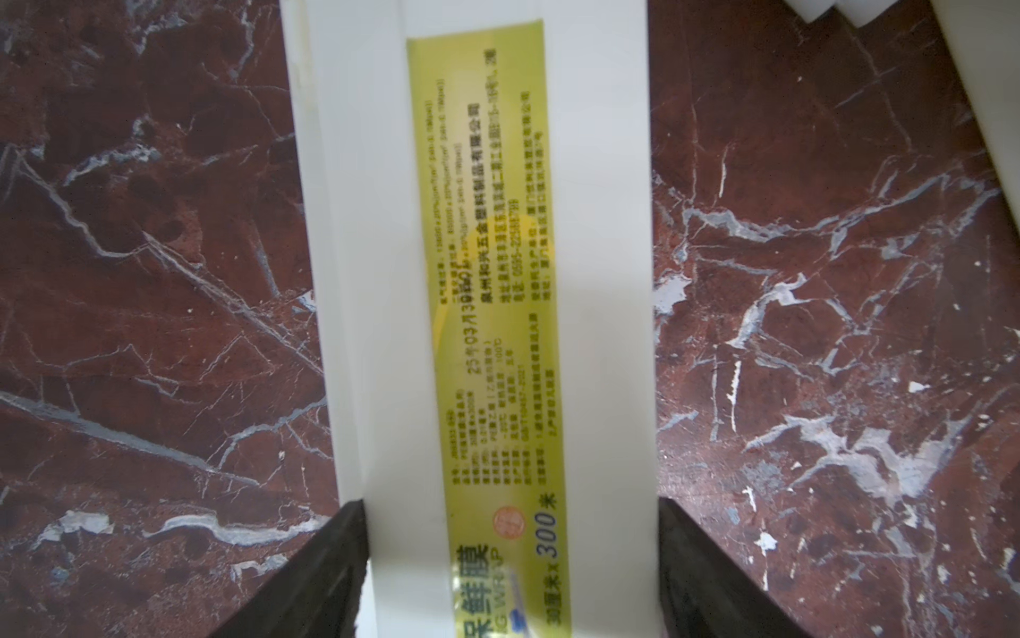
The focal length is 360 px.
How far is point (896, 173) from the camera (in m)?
0.154
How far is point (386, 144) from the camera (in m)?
0.080
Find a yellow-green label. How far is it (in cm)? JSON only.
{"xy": [476, 74], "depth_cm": 7.7}
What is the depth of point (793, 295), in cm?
16.2
